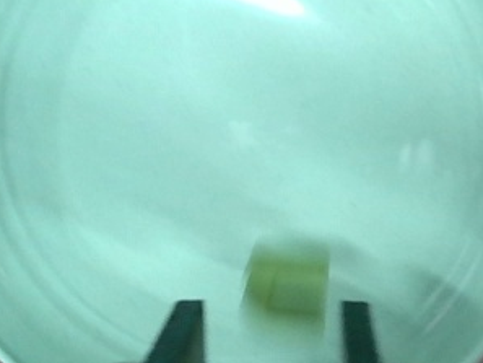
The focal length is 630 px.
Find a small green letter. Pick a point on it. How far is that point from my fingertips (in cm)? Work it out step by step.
Where the fingertips would meet: pixel (269, 359), depth ≈ 16.4 cm
Small green letter: pixel (285, 285), depth ≈ 20.4 cm
Ahead = object depth − fingertip depth = 20.4 − 16.4 = 4.0 cm
Right of the fingertips ≈ 0.3 cm
Down from the fingertips ≈ -0.9 cm
Distance = √(ahead² + right² + down²) = √(4.0² + 0.3² + (-0.9)²) = 4.1 cm
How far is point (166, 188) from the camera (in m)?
0.214
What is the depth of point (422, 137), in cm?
20.2
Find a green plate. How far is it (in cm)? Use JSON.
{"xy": [28, 17], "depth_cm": 20.2}
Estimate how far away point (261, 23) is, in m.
0.202
